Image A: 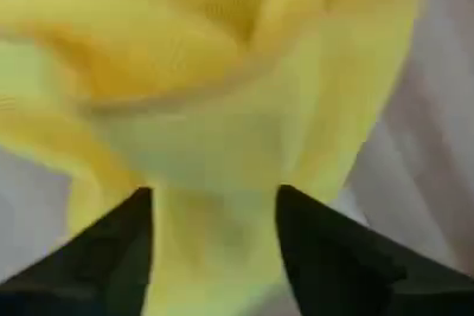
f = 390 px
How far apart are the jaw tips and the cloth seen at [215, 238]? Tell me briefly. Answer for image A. Around 0.058 m to the cloth seen at [215, 238].
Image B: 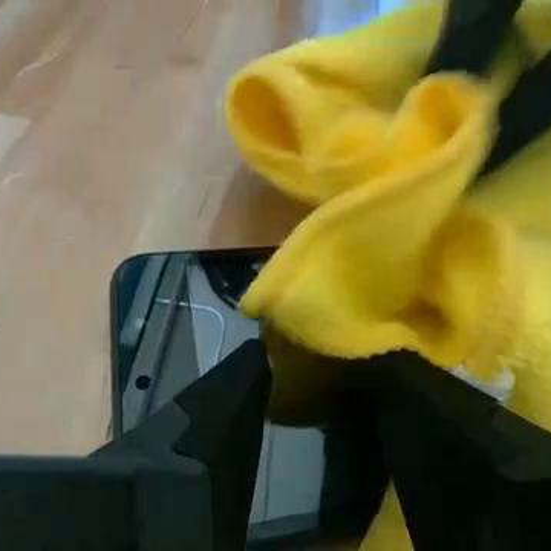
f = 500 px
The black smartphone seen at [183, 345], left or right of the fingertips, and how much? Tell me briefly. Just about 0.033 m to the left.
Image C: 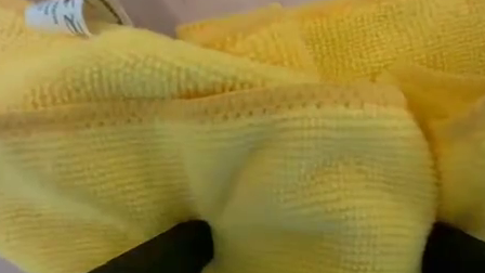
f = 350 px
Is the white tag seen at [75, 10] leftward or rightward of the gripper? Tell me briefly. Left, that's it.
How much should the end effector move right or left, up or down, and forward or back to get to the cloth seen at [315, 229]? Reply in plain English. Approximately 0.003 m to the left, 0.014 m up and 0.021 m back.
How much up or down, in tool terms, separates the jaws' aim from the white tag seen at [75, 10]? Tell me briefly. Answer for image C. Moving 0.063 m up aligns it.
